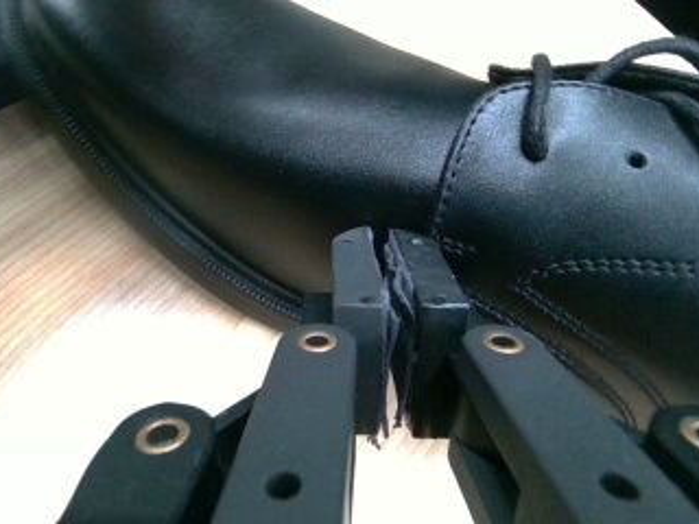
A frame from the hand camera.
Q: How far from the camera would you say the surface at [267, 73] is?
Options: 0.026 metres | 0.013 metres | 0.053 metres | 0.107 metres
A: 0.107 metres
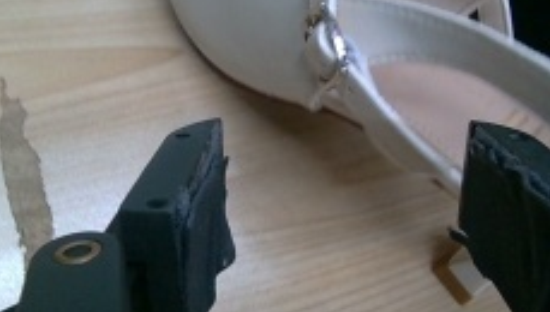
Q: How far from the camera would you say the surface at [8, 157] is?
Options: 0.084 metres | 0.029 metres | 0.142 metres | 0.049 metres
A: 0.142 metres
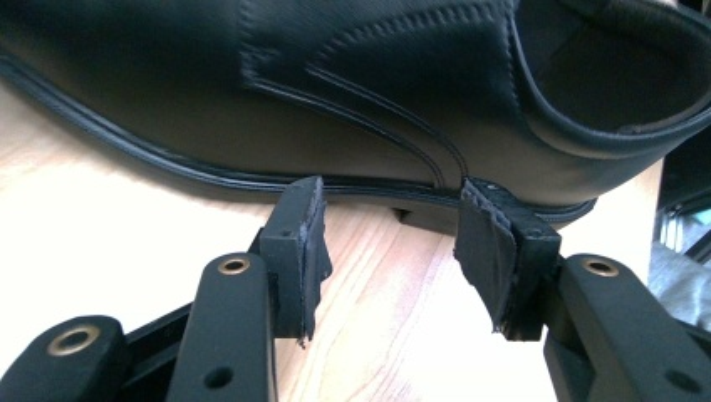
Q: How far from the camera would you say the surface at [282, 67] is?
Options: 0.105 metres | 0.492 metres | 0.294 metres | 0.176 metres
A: 0.105 metres
